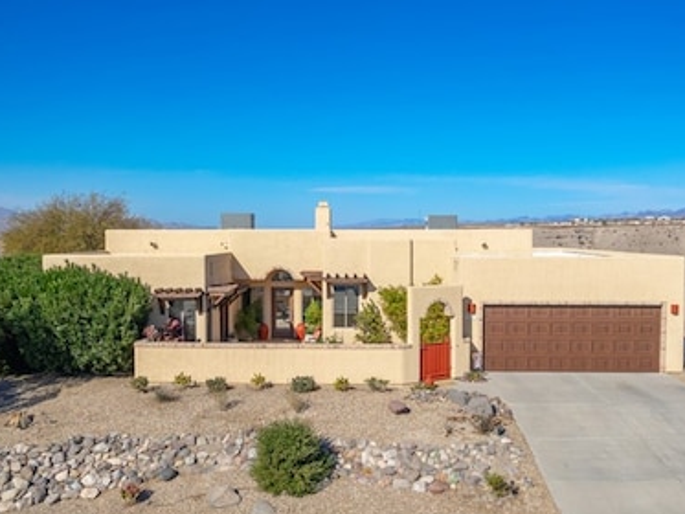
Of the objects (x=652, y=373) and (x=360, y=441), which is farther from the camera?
(x=652, y=373)

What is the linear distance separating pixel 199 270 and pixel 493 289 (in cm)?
900

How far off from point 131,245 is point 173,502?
47.9 feet

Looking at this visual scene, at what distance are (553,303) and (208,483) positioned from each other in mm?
11676

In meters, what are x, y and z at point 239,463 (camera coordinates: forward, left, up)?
(13.70, 2.14, -4.30)

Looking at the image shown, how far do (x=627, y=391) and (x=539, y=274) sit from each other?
409 cm

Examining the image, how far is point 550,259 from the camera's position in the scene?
19.7 meters

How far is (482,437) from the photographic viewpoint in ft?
47.2

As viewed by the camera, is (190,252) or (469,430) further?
(190,252)

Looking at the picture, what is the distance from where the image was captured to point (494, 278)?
19949 mm

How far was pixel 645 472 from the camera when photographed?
1319 cm

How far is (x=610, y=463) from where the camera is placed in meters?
13.6

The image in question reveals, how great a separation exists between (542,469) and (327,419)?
15.9 ft

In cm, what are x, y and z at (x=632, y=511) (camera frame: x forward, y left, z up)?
(1174, -510, -448)

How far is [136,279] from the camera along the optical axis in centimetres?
2028

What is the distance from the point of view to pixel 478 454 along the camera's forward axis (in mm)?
13661

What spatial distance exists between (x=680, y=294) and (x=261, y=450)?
44.4 ft

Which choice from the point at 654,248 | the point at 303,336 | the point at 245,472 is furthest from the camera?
the point at 654,248

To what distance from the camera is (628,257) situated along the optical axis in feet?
66.4

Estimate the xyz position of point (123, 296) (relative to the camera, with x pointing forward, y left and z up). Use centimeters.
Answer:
(1913, 635, -116)

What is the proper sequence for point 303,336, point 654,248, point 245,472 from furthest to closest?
point 654,248 > point 303,336 > point 245,472

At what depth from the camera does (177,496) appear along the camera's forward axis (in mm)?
12618

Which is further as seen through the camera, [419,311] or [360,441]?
[419,311]
